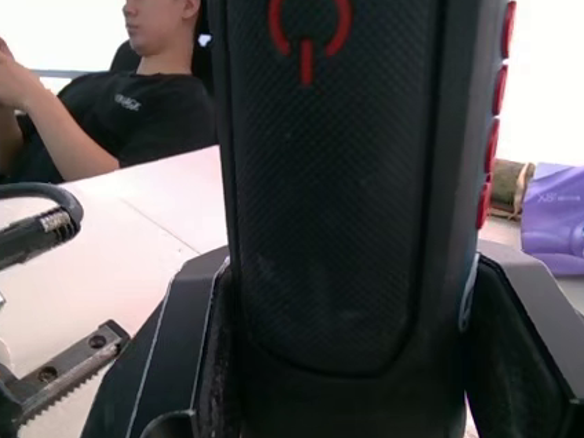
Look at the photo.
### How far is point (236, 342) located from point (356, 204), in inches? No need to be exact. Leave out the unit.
1

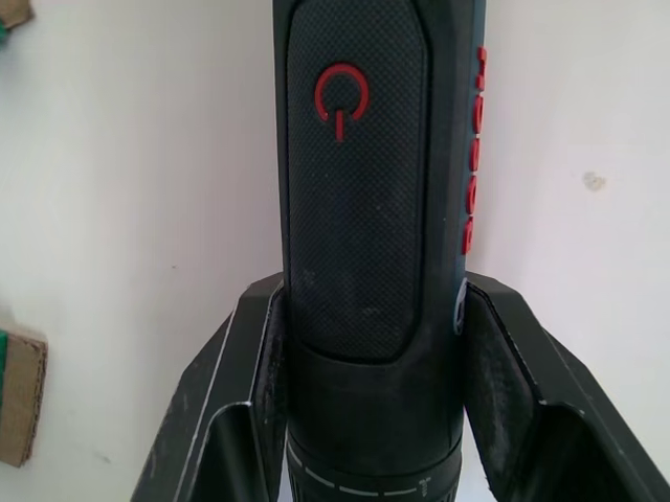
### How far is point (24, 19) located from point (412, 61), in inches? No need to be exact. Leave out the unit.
4

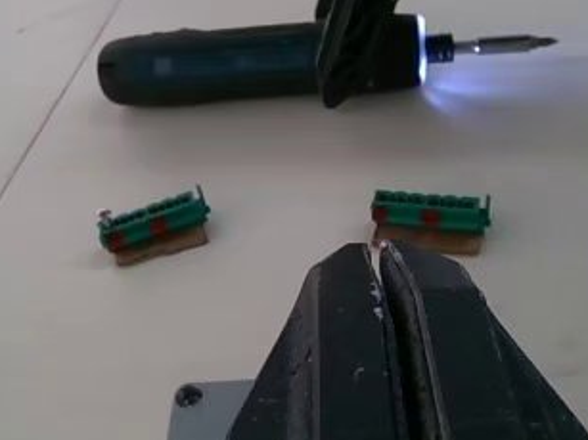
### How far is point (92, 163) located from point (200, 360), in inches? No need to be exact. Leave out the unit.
6

